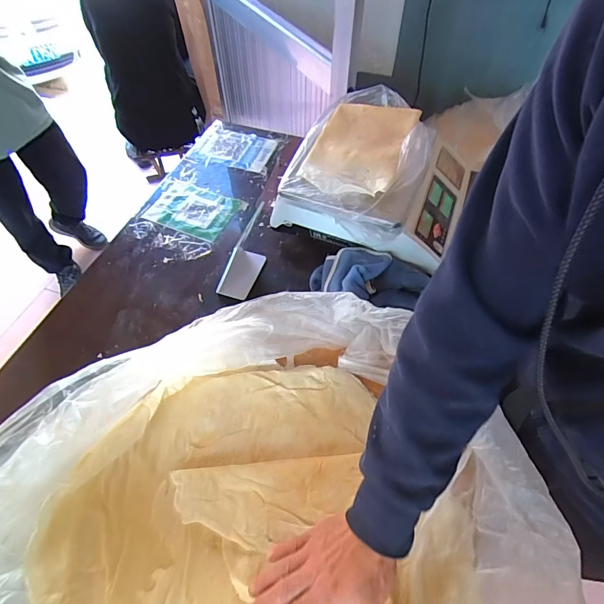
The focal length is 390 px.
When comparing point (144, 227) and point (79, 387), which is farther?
point (144, 227)

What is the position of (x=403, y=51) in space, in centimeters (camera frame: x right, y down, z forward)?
(35.8, -88.6, 136.9)

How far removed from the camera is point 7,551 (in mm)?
437

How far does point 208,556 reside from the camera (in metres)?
0.466

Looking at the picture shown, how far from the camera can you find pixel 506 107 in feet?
3.753

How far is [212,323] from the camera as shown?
567mm

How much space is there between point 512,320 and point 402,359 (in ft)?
0.320

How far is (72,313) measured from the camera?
66.7cm

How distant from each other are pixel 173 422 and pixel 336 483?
24.2 cm

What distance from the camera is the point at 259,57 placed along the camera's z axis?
1402 mm

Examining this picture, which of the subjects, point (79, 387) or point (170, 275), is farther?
point (170, 275)

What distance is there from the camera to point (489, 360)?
329 millimetres

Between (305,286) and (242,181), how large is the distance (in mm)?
321

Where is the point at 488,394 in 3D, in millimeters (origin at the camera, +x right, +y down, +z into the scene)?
(168, 83, 348)

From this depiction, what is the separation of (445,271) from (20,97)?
1.300 metres

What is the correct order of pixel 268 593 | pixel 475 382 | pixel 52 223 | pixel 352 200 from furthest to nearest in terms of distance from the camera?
1. pixel 52 223
2. pixel 352 200
3. pixel 268 593
4. pixel 475 382

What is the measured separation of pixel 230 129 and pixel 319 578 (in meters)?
0.959

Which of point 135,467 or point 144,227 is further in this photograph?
point 144,227

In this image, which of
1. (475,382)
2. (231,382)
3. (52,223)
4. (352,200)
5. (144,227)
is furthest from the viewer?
(52,223)

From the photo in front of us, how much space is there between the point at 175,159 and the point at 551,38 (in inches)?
57.97

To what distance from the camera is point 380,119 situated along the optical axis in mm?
787

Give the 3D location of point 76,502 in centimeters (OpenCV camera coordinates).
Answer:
(-27.4, 24.3, 47.0)

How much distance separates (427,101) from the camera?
1.511 m
